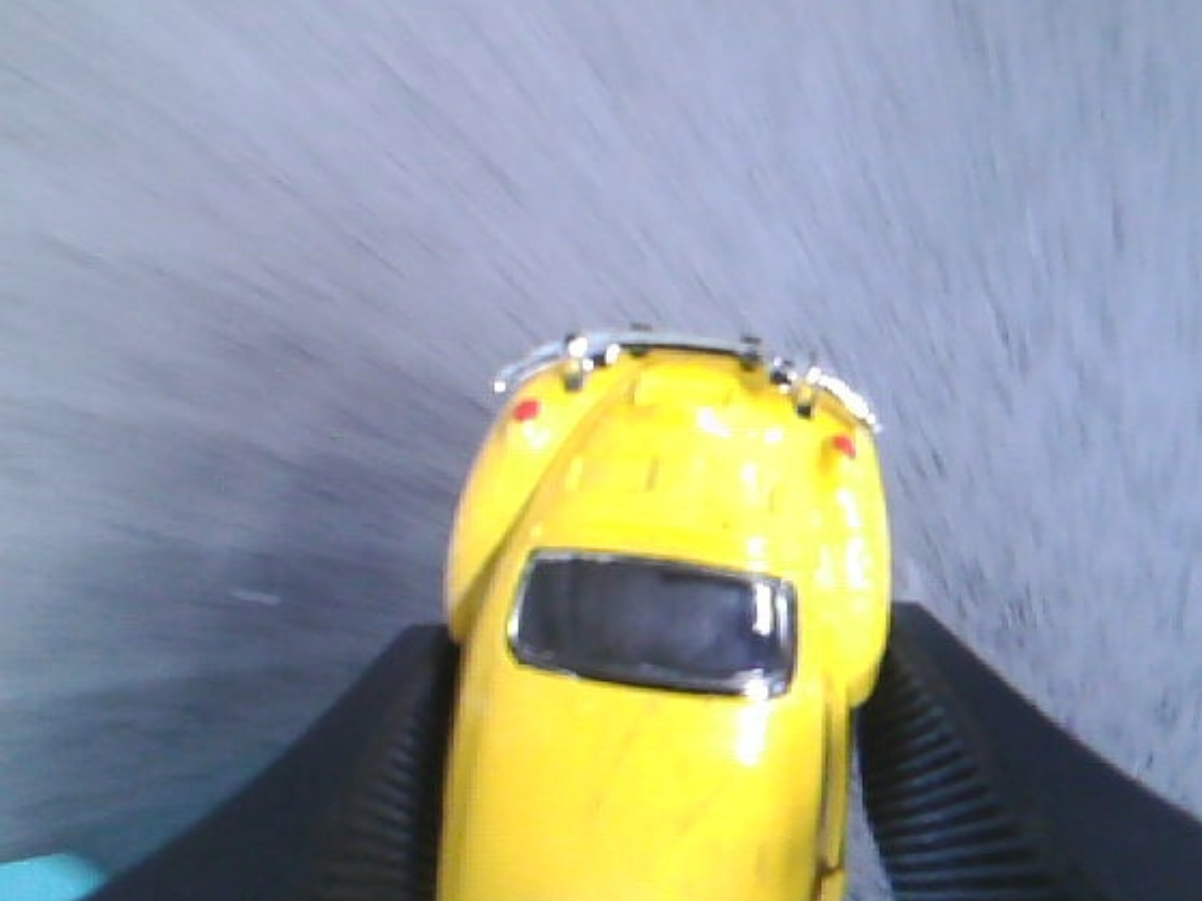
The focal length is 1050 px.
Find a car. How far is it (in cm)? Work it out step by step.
Pixel: (667, 575)
Opposite edges: (461, 649), (878, 661)
Size in pixels = √((878 - 461)² + (661 - 649)²) = 417 px
Real size ≈ 3.9 cm
Distance from the camera = focal length · real size / size in pixels = 1050 · 3.9 / 417 = 9.8 cm
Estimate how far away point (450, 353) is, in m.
0.266
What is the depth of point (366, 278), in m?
0.271
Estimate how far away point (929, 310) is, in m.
0.245
